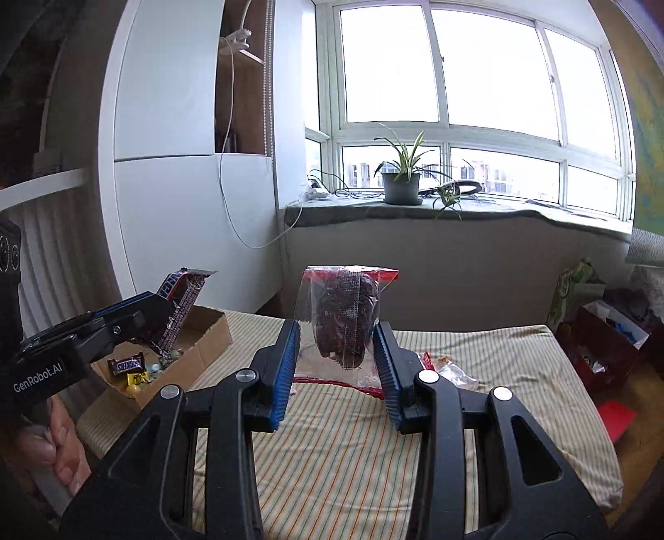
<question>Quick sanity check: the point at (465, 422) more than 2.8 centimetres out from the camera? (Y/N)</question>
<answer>Y</answer>
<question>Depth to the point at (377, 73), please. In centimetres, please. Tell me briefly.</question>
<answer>Estimated at 130.2 centimetres.</answer>
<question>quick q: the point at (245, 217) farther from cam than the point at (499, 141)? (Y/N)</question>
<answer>N</answer>
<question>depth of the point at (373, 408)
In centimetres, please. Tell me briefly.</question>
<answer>30.7 centimetres.</answer>
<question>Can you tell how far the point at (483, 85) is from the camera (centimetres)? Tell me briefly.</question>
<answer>About 113.0 centimetres.</answer>
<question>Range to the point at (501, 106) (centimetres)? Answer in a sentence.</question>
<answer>The camera is 114.5 centimetres from the point at (501, 106).</answer>
